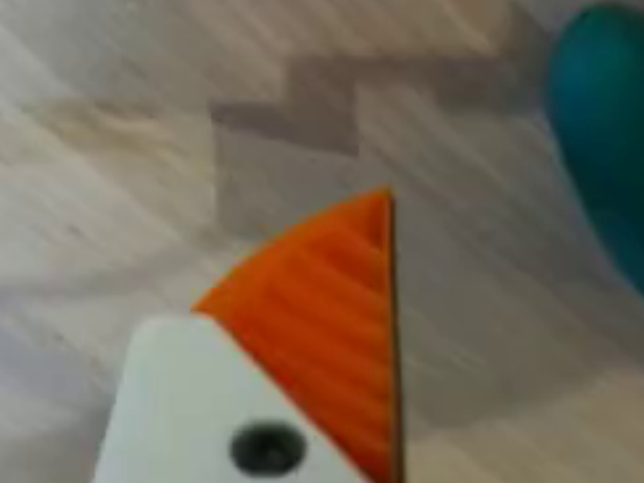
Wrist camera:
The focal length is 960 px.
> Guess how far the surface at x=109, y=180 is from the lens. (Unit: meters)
0.224 m
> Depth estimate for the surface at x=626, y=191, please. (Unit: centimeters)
19.5 cm
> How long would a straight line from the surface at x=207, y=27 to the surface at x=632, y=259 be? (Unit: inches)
4.1 in
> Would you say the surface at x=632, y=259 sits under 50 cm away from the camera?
yes
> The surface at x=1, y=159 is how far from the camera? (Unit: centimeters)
22.3 cm
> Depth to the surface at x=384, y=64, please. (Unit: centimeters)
20.8 cm
